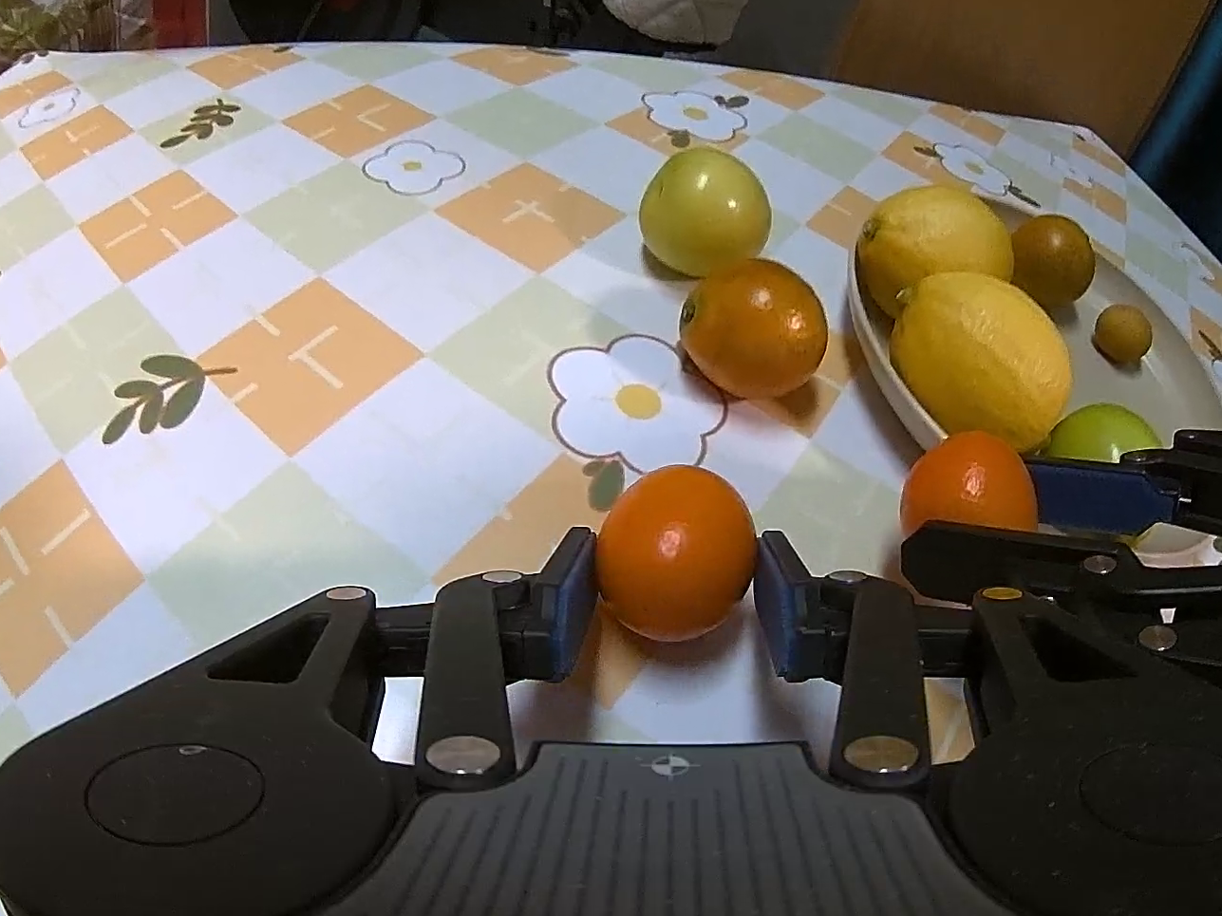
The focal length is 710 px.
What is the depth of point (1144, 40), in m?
0.49
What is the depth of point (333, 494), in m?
0.17
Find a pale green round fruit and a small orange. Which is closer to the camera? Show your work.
Pale green round fruit: at (706, 214), depth ≈ 23.6 cm
Small orange: at (675, 556), depth ≈ 14.2 cm
Compare the depths: 14.2 < 23.6
Closer: small orange
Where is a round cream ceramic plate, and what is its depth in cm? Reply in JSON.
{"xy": [1171, 389], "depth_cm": 27.1}
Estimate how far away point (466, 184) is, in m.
0.27
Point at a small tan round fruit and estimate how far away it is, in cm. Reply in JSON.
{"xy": [1123, 333], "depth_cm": 27.6}
